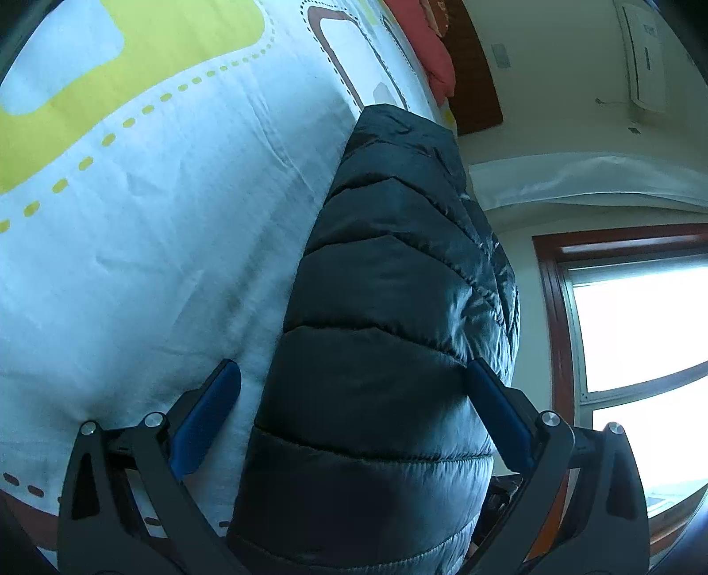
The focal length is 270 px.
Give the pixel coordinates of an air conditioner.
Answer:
(646, 53)

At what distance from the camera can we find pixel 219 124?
0.11 m

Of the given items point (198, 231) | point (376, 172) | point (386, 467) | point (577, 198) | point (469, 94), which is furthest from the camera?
point (469, 94)

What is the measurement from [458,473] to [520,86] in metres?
2.10

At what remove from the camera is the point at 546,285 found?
808mm

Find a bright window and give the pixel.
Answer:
(642, 319)

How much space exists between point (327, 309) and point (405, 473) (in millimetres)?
73

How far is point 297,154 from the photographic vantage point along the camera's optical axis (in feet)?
0.53

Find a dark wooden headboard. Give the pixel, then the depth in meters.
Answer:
[478,84], 1.253 meters

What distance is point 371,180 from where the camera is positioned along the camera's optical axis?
0.16 m

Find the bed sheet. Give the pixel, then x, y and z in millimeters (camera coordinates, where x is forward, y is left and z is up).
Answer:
(155, 221), at (83, 75, 25)

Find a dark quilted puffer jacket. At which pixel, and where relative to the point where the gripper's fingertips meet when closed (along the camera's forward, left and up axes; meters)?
(398,319), offset (-0.024, -0.019, 0.022)

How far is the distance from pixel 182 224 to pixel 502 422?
14.3 cm

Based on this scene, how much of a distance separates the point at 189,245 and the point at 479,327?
0.459 feet

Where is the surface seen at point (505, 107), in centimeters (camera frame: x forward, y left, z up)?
(137.4, -106.8, 124.2)

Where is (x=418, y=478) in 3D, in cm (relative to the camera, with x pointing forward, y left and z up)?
(8.0, -2.4, -7.0)

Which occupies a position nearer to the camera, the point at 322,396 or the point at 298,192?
the point at 322,396

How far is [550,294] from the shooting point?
0.79m

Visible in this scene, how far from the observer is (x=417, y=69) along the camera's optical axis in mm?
699

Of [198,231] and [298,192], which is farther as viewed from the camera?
[298,192]

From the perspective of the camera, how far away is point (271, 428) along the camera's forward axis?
9.8 centimetres

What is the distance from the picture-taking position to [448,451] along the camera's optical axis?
92mm
